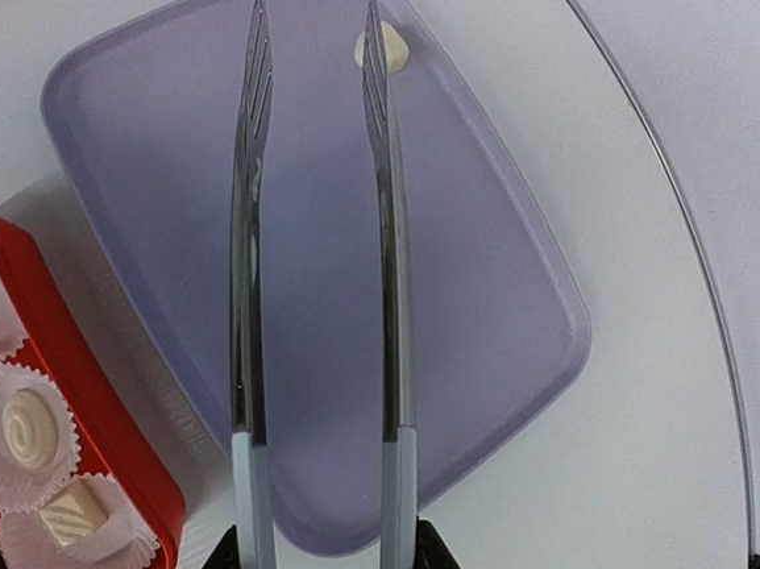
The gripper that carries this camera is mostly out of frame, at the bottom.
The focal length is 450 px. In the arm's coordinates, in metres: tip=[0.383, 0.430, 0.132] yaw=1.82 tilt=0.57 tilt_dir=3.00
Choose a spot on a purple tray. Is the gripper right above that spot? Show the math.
Purple tray: at (141, 104)
Where the gripper would land: (265, 438)
Gap right in the picture ≈ -0.068 m
Gap up in the picture ≈ 0.170 m
Picture right, in the arm's axes = (cos(yaw), sin(yaw)) = (cos(1.82), sin(1.82)) = (-0.247, 0.969)
Picture up, in the arm's axes = (-sin(yaw), cos(yaw)) = (-0.969, -0.247)
Move = gap right * picture right + gap up * picture up = -0.068 * (-0.247, 0.969) + 0.170 * (-0.969, -0.247) = (-0.148, -0.108) m
New position = tip + move = (0.383, 0.430) + (-0.148, -0.108) = (0.235, 0.322) m
Length of the move = sqrt((-0.148)^2 + (-0.108)^2) = 0.183 m
Lined up (within 0.02 m)? 0.183 >= 0.02, so no
